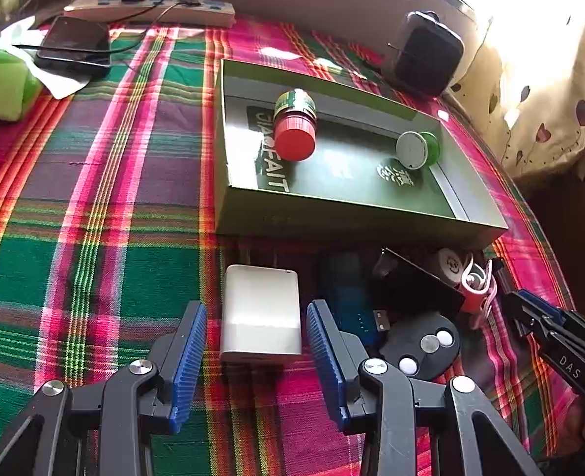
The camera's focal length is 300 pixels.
Give me the depth of the blue USB stick near <347, 289>. Reply in plain English.
Answer: Roughly 14.9 cm from the viewpoint.
The surface at <283, 216> vs the white charger block near <262, 314>: how much deeper into the scene is the first? Reply in plain English.
Answer: By about 2.9 cm.
How far does the camera sit from the surface at <304, 262>? Reply in plain English.
Answer: 16.5 cm from the camera.
is the surface at <76, 78> more distant from the lens than the surface at <151, 17>
Answer: No.
Looking at this photo, what's the depth of the surface at <125, 336>? Reply in plain English.
Answer: It's roughly 11.1 cm from the lens.
Report the depth value at the surface at <415, 321>. Reply in plain English.
Answer: Around 15.3 cm.
i need the depth for the surface at <51, 159>
Reply in plain English.
Answer: About 14.1 cm from the camera.
what is distance between the blue USB stick near <347, 289> and the white charger block near <262, 314>
Reply in plain English.
Answer: Roughly 4.9 cm in a straight line.
